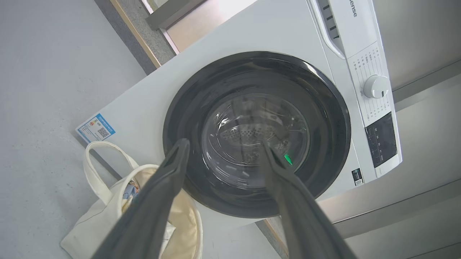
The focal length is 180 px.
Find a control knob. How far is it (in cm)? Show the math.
Pixel: (375, 86)
Endpoints: (363, 86), (388, 86)
Size in pixels = 388 - 363 = 25 px
Actual size ≈ 5.7 cm
Distance = focal length × actual size / size in pixels = 180 × 5.7 / 25 = 41.0 cm
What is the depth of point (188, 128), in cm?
44.8
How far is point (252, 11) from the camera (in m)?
0.34
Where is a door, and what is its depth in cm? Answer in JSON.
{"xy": [324, 144], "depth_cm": 45.1}
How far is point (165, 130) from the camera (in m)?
0.43
